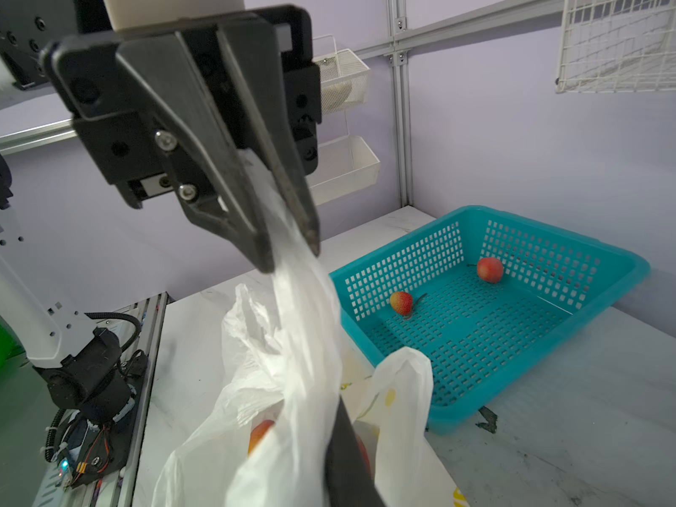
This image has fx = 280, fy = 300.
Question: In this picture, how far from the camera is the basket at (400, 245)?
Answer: 20.1 inches

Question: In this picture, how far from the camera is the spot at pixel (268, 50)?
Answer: 3.6 inches

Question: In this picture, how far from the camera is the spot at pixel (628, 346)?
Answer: 16.1 inches

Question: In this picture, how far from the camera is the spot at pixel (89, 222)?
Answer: 23.0 inches

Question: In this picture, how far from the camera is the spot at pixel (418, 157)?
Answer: 31.0 inches

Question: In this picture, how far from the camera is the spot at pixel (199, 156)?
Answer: 3.0 inches

